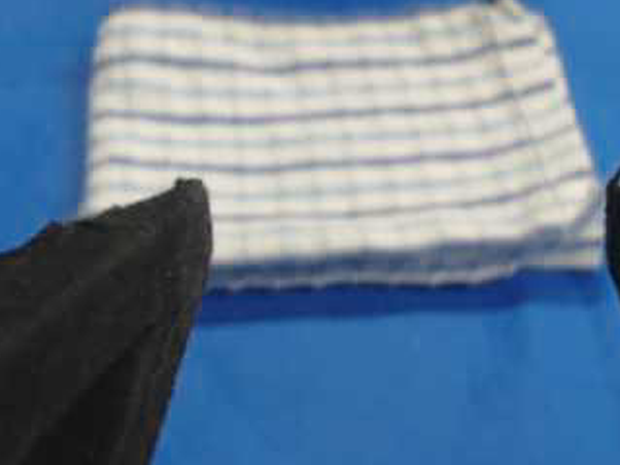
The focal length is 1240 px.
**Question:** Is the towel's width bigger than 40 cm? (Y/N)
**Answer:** N

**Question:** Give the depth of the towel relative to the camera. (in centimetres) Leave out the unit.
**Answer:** 46.1

